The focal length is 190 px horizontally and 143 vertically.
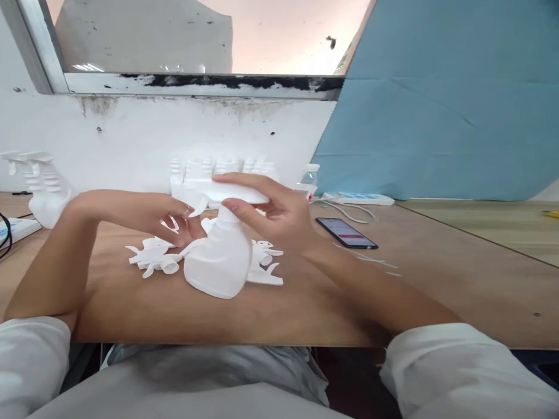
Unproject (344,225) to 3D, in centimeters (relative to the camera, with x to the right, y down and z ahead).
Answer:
(16.9, 6.0, 66.6)

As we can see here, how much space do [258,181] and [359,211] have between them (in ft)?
2.228

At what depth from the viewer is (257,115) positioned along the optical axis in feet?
1.994

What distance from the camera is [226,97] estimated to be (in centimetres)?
56.2

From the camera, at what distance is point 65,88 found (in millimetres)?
363

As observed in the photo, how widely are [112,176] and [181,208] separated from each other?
1.943 ft

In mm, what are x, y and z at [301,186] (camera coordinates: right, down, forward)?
(50, -78, 557)

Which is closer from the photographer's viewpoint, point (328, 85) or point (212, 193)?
point (212, 193)

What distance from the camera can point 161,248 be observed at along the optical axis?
0.347 meters

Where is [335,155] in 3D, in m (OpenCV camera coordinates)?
(0.179, -0.255, 0.812)

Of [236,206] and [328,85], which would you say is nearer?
[236,206]

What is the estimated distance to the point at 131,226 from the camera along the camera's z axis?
157 millimetres

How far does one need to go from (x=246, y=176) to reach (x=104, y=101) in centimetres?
63.6

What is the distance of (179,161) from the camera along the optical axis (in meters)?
0.542

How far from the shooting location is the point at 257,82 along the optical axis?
58.7 centimetres

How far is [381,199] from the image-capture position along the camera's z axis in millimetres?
942

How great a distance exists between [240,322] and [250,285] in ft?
0.271

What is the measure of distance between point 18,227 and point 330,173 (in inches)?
40.41

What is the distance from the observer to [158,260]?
1.020ft

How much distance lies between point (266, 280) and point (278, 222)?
22.1 cm
